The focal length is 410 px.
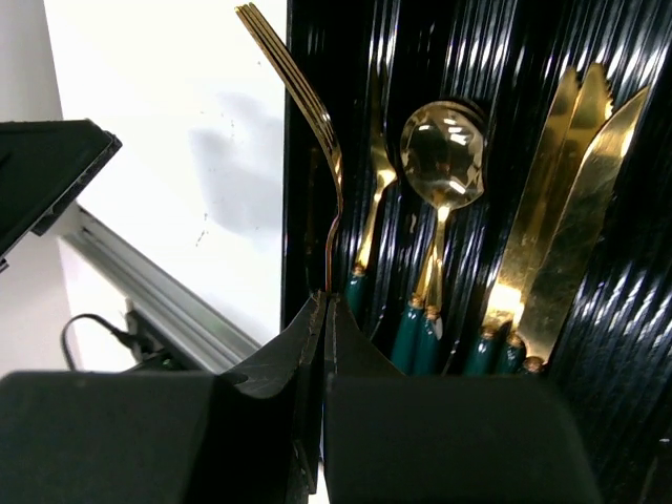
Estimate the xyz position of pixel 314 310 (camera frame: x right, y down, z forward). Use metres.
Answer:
(-0.009, 0.018, 0.120)

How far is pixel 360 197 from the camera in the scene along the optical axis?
222 mm

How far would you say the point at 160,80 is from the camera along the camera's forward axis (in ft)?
1.063

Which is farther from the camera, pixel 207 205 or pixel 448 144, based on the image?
pixel 207 205

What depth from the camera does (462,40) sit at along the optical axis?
0.163 meters

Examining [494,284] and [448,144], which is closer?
[448,144]

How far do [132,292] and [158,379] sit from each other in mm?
499

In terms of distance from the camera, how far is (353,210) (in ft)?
0.744

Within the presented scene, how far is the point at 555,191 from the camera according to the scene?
15.9 centimetres

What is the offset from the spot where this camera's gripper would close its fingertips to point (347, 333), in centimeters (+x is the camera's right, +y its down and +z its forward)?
(0.6, 0.2, -4.8)

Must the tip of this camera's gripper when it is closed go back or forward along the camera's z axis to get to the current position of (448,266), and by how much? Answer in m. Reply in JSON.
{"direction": "forward", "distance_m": 0.049}

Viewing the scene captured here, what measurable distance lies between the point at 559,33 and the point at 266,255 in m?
0.221

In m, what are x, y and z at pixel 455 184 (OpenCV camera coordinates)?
(0.045, -0.027, 0.170)

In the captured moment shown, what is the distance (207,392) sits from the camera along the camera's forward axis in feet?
0.108

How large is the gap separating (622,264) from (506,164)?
5.8cm

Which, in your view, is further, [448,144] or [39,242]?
[39,242]

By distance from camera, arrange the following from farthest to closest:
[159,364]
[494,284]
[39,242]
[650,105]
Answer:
[39,242]
[159,364]
[494,284]
[650,105]

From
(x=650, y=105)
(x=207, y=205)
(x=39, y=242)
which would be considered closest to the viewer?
(x=650, y=105)

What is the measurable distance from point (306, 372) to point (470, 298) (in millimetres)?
135

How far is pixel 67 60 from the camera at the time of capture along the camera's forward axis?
418 millimetres

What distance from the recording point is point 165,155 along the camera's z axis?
0.350 m

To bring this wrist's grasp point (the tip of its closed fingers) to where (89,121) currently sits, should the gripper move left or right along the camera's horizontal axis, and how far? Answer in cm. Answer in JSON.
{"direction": "left", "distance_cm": 10.5}

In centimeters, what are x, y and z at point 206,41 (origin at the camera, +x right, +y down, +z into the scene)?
(-9.4, -14.1, 27.7)

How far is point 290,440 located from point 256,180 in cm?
24.7

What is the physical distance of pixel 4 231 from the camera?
16.4cm

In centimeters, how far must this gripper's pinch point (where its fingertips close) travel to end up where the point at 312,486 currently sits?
7.4

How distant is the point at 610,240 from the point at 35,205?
22.9 cm
